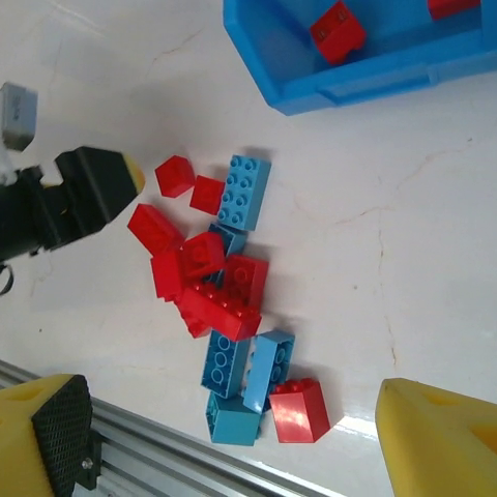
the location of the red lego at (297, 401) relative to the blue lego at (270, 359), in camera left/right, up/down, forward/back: 0.019 m to the right, 0.028 m down and 0.016 m back
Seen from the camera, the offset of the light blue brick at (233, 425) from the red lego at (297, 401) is 0.049 m to the left, 0.036 m down and 0.040 m forward.
